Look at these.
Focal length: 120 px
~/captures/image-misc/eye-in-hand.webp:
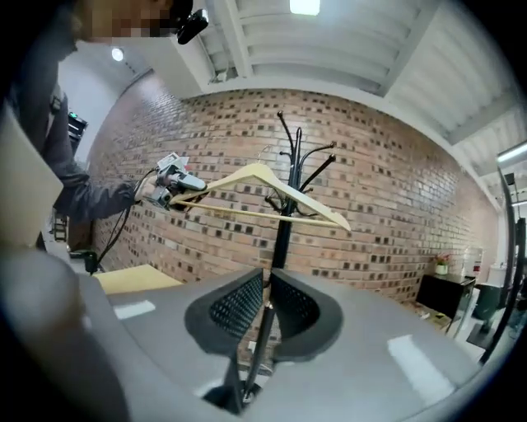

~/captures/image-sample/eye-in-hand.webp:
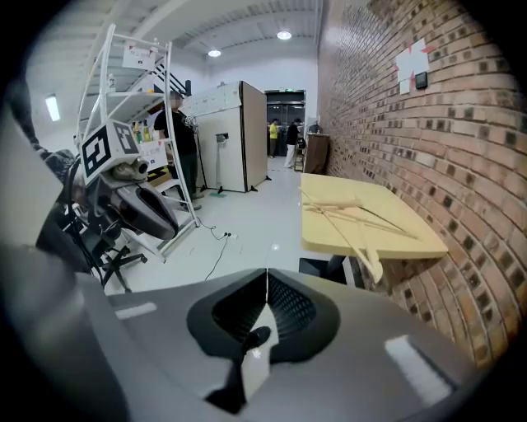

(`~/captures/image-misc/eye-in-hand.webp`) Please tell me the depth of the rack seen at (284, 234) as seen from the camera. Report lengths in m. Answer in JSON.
{"result_m": 0.436}

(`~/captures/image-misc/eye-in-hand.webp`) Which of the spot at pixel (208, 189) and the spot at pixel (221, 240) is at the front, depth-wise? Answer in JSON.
{"result": "spot at pixel (208, 189)"}

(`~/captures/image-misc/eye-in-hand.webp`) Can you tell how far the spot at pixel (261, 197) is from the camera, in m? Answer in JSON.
{"result_m": 0.733}

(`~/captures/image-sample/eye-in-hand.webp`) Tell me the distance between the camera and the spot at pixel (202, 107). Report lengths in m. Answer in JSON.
{"result_m": 1.584}

